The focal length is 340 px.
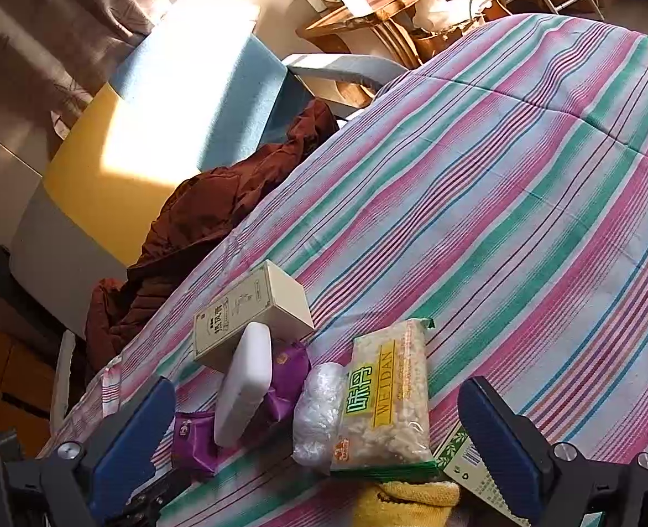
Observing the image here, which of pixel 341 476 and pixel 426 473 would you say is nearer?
pixel 426 473

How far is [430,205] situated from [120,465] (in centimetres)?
26.7

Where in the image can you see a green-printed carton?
[461,455]

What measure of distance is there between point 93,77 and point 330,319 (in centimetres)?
111.4

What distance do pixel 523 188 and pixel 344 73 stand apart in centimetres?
48.1

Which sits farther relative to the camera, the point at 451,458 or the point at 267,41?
the point at 267,41

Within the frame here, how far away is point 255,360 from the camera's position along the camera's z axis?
0.706 feet

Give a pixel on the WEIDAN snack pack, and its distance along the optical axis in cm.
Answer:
(390,394), 17.1 cm

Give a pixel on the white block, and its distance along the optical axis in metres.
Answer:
(246, 389), 0.206 metres

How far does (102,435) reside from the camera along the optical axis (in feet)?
0.22

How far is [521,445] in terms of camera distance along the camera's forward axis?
66 mm

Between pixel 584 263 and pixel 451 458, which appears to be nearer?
pixel 451 458

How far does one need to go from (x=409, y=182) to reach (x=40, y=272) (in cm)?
117.8

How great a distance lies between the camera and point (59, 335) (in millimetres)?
1013

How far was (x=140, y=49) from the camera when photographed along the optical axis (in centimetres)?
72.2

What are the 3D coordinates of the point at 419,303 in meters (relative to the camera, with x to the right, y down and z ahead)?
(0.067, 0.028, 0.232)

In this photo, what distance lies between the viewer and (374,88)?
0.53 m

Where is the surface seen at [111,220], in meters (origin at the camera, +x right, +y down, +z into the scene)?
(-0.627, -0.135, 0.865)

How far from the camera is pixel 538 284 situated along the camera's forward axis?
0.605ft

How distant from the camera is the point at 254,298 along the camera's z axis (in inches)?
10.34
